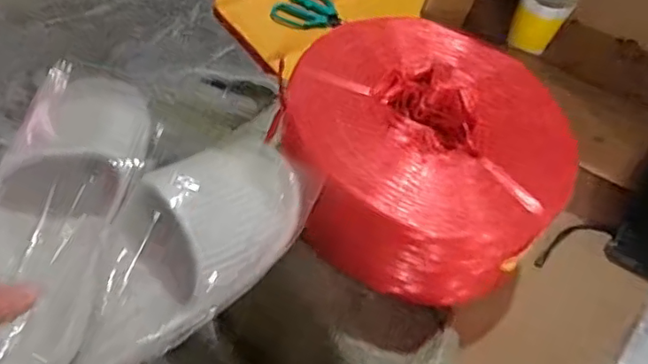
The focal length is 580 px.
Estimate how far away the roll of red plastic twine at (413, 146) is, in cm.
58.5
